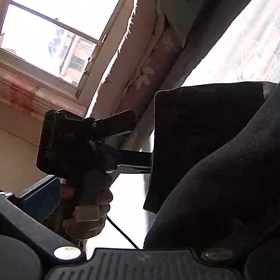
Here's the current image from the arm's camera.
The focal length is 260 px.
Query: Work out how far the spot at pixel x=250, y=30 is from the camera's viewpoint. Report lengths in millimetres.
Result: 435 millimetres.
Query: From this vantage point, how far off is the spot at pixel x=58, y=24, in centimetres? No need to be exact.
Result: 254 centimetres.
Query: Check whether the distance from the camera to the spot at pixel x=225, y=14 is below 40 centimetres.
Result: Nope.
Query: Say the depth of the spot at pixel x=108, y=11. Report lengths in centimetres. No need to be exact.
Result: 244 centimetres.
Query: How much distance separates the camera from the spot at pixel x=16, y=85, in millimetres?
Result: 2709 millimetres.
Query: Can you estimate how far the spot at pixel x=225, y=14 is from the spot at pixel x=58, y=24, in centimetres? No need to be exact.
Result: 245 centimetres.
